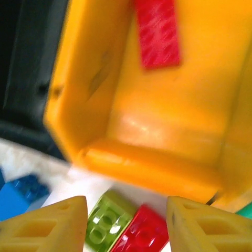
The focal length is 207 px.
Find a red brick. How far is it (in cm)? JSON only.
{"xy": [156, 34], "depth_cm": 15.8}
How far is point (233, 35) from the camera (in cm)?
15.9
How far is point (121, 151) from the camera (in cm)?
15.5
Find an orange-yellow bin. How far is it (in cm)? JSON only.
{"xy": [167, 131], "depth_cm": 17.7}
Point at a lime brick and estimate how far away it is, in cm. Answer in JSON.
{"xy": [107, 220], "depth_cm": 17.4}
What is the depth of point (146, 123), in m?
0.182
